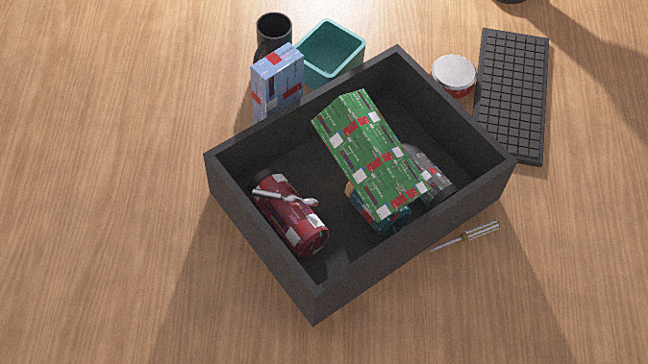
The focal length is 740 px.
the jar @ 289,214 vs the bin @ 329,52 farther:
bin
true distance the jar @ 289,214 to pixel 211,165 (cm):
14.5
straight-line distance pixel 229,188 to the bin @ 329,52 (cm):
42.7
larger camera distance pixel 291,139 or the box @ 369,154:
pixel 291,139
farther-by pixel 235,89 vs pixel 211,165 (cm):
22.9
